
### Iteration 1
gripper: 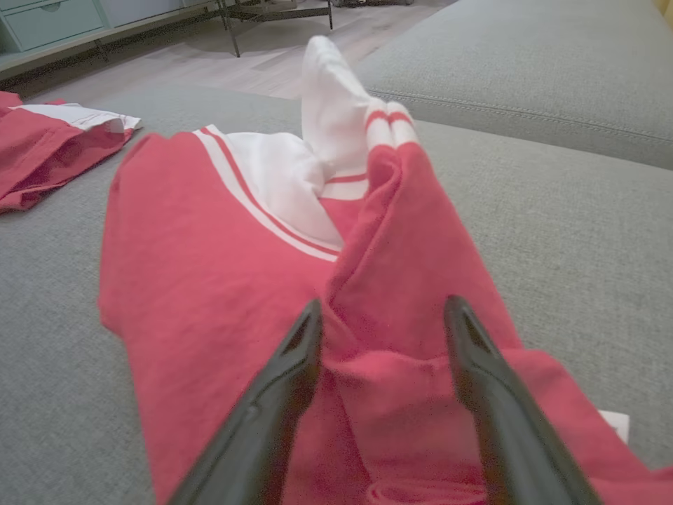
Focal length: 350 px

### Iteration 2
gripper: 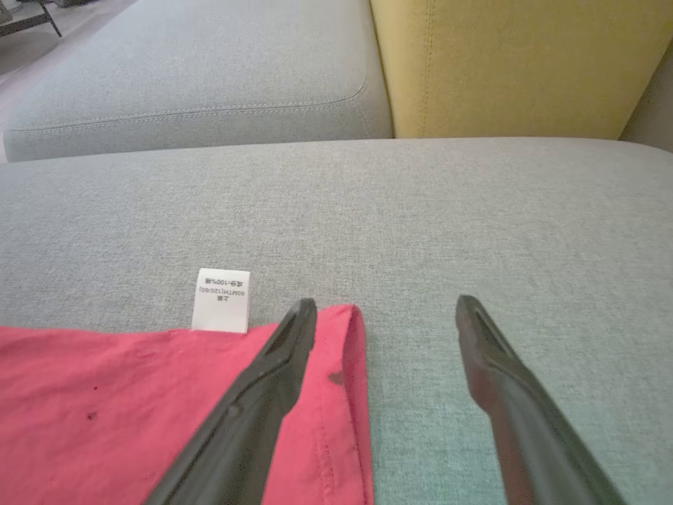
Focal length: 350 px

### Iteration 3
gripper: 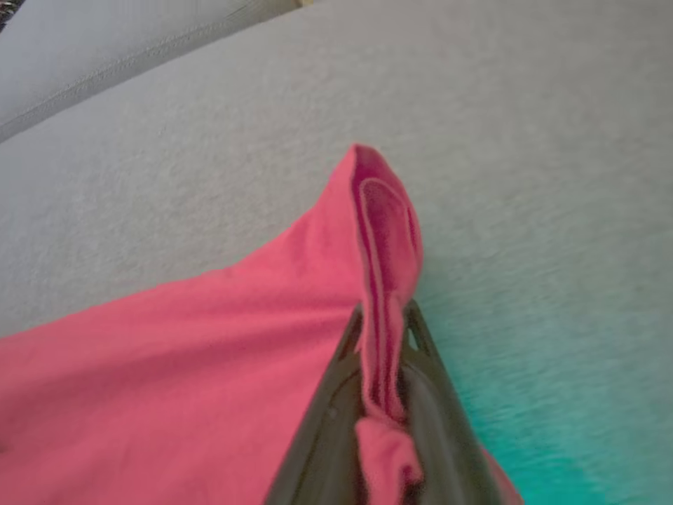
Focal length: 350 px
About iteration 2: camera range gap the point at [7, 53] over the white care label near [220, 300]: 1.737 m
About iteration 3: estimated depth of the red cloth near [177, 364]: 0.127 m
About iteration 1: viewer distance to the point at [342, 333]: 0.099 m
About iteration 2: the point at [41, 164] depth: 0.370 m
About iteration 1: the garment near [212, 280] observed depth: 0.119 m
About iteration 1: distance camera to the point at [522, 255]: 0.170 m
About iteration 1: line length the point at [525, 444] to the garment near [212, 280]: 0.101 m
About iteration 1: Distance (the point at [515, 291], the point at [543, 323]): 0.020 m
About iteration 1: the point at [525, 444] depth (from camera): 0.056 m
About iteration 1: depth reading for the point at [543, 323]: 0.139 m
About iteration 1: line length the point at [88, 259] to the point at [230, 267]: 0.141 m
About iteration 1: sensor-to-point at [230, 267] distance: 0.122 m
